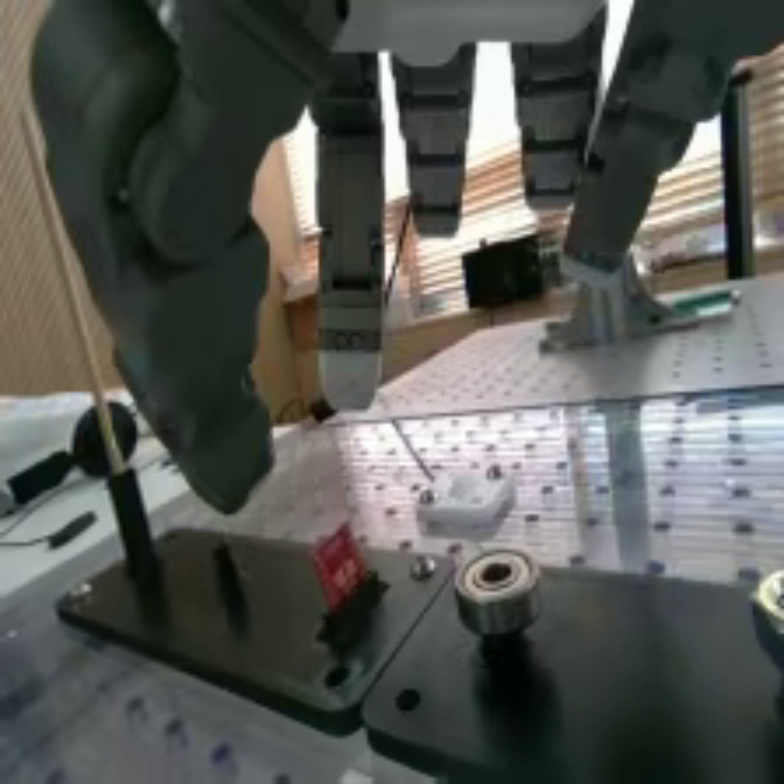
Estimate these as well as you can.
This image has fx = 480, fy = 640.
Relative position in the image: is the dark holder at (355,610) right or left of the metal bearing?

left

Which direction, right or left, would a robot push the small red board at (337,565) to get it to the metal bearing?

right

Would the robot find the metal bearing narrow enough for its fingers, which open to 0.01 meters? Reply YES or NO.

NO.

